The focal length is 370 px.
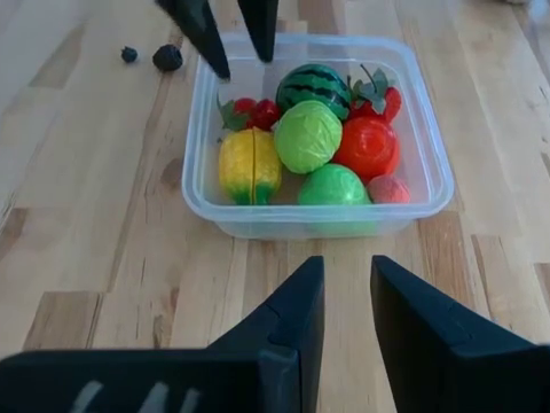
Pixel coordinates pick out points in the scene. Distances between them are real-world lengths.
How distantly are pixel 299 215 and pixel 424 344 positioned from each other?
0.536 feet

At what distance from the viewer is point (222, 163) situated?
0.276 meters

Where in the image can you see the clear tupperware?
[429, 161]

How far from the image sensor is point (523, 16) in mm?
464

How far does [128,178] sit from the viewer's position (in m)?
0.316

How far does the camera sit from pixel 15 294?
0.266 metres

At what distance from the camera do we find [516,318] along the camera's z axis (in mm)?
254

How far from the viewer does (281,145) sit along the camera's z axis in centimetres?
26.4

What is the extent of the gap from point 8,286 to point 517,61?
536mm

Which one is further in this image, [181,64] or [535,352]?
[181,64]

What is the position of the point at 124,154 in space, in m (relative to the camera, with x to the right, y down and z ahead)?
(-0.126, -0.044, 0.330)

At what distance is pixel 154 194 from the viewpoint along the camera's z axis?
30.8 centimetres

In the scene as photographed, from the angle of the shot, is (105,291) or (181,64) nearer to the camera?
(105,291)

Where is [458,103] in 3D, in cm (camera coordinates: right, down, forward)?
(19.2, -10.7, 37.3)

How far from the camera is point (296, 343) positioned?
6.0cm

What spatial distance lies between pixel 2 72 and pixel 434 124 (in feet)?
1.297

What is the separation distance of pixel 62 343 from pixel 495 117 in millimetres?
418

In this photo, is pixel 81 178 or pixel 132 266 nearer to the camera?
pixel 132 266
